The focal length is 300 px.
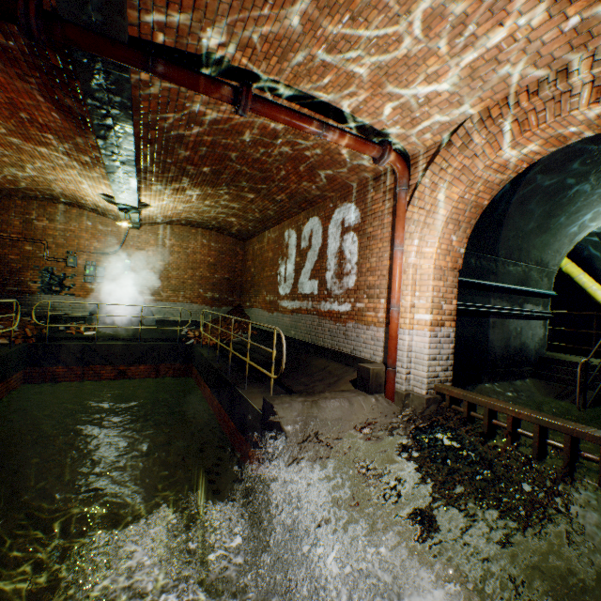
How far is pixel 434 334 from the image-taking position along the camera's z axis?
4891 mm

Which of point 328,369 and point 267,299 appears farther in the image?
point 267,299

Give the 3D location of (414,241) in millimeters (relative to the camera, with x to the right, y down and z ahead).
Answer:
(1890, -972, 4977)

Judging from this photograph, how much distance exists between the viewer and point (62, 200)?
1045cm

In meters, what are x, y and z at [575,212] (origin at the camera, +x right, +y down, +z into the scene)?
(6.15, -1.97, 6.73)

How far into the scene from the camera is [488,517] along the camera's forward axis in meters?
2.87

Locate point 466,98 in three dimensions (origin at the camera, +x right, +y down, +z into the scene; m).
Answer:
(2.19, -2.68, 3.97)

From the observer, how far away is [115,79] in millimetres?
3691

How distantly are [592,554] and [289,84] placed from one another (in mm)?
5987

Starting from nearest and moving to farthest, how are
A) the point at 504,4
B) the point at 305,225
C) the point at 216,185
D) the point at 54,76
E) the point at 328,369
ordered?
the point at 504,4 → the point at 54,76 → the point at 328,369 → the point at 216,185 → the point at 305,225

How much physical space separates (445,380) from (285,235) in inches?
264

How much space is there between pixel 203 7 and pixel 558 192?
6.89 meters

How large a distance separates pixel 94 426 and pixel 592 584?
38.6 feet

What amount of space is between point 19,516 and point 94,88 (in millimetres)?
10812

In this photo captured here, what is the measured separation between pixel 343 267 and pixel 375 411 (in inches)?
133

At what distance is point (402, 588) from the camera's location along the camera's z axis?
7.75ft

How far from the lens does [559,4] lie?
280cm

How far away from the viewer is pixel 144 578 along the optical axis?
700 cm

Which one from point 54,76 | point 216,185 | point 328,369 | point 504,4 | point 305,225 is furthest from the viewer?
point 305,225

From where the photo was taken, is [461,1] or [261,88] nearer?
[461,1]

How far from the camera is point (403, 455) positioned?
3.67 metres

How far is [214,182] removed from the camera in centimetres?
794

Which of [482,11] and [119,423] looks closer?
[482,11]
